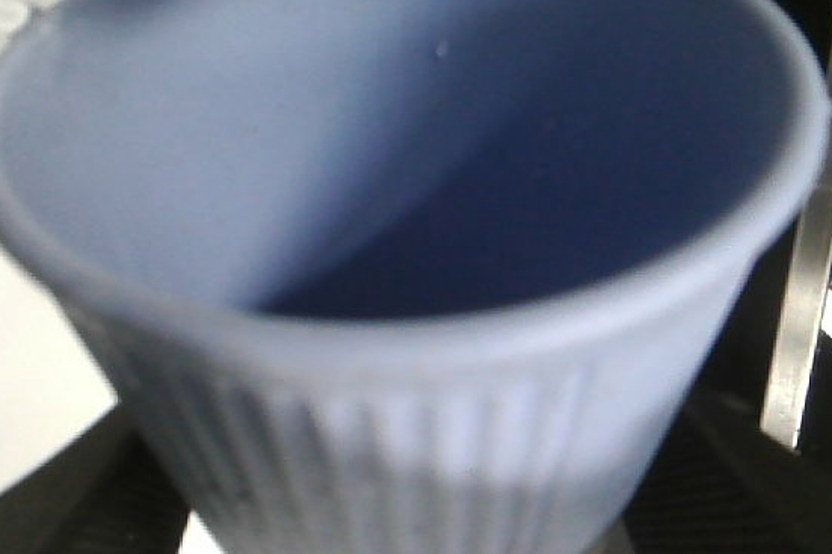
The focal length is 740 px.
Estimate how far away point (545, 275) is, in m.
0.13
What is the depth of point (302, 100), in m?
0.11
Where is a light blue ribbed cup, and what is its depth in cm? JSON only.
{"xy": [399, 200], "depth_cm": 13.0}
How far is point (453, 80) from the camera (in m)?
0.12
